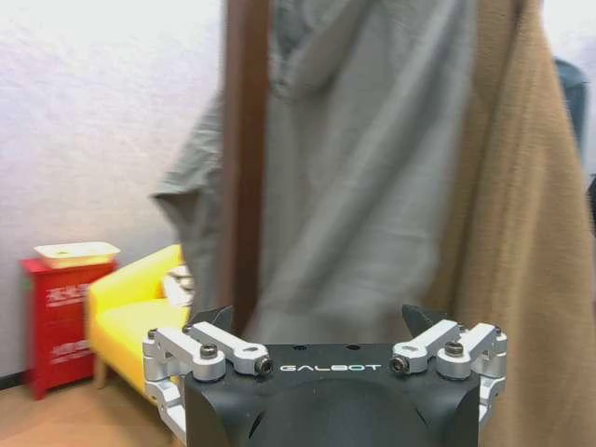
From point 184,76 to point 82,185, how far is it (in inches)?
31.71

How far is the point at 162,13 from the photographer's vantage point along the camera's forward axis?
1881 millimetres

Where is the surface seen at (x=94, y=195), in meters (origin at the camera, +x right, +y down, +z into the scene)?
(-1.015, -0.169, 1.804)

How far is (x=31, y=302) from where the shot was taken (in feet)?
5.073

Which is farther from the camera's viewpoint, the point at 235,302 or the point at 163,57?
the point at 163,57

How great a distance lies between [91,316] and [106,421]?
0.443 metres

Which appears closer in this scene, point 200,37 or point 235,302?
point 235,302

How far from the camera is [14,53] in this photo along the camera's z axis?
4.918ft

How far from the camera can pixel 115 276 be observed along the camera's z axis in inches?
65.75

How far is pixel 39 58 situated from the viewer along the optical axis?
5.118 feet

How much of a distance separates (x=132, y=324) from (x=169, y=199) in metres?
1.273

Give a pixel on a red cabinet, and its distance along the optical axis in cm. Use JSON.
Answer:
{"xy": [55, 325], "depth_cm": 159.2}

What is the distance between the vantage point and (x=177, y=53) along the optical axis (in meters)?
1.975

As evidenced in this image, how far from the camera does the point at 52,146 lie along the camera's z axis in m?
1.647

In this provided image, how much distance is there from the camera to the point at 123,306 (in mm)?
1676

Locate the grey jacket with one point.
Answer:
(372, 140)

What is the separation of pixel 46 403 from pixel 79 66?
1.508m

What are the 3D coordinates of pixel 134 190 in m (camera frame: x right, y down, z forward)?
(-0.875, -0.205, 1.936)

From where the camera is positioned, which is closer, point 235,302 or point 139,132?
point 235,302
